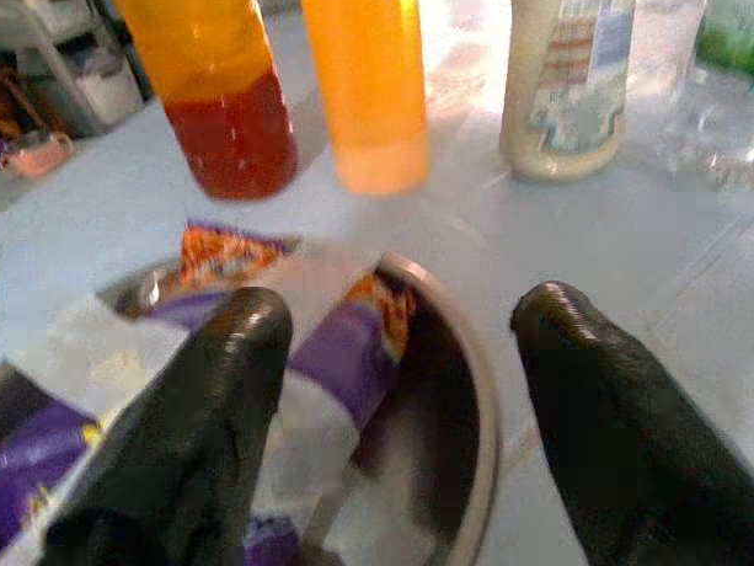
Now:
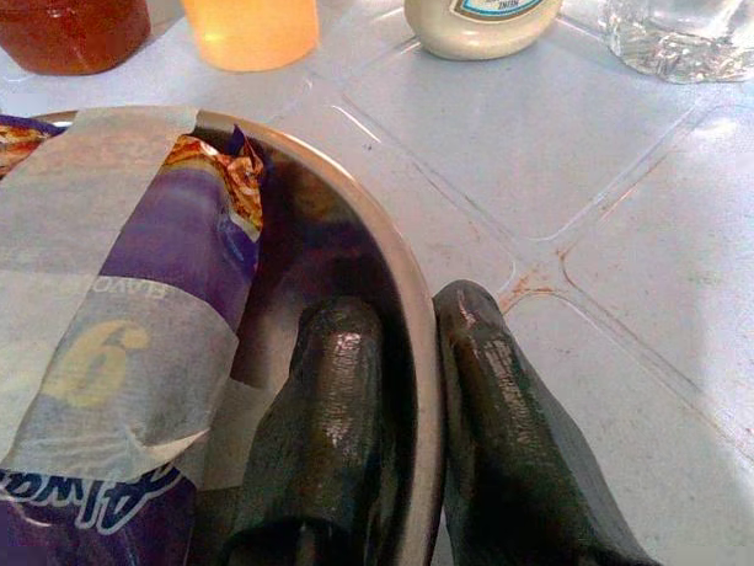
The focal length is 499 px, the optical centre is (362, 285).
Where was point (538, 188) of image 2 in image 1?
[619, 280]
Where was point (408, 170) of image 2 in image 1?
[514, 267]
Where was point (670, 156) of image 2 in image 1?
[727, 254]
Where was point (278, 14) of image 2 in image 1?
[404, 155]
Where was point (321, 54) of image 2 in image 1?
[432, 180]
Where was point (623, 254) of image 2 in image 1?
[695, 328]
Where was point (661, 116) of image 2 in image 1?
[716, 220]
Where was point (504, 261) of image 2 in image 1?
hidden
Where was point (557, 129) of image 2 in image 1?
[630, 233]
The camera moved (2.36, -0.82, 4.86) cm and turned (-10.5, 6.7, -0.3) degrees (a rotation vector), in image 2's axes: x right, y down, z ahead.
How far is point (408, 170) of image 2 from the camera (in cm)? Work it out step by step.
In image 1: (514, 267)
Lens distortion: small
With the camera's turn undone = (514, 267) rotated by (10.5, -6.7, 0.3) degrees = (455, 176)
Parallax in x = 455 - 408 = 47 px
Pixels from centre = 455 - 362 = 93 px
Depth = (focal length × move right - pixels from centre × move ahead) / parallax = (499 × 2.36 - 93 × 4.86) / 47 = (1177.64 - 451.98) / 47 = 725.66 / 47 = 15.4 cm
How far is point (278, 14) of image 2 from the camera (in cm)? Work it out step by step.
In image 1: (404, 155)
Lens distortion: small
With the camera's turn undone = (404, 155) rotated by (10.5, -6.7, 0.3) degrees = (347, 52)
Parallax in x = 347 - 278 = 69 px
Pixels from centre = 347 - 362 = -15 px
Depth = (focal length × move right - pixels from centre × move ahead) / parallax = (499 × 2.36 - (-15) × 4.86) / 69 = (1177.64 - (-72.9)) / 69 = 1250.54 / 69 = 18.1 cm
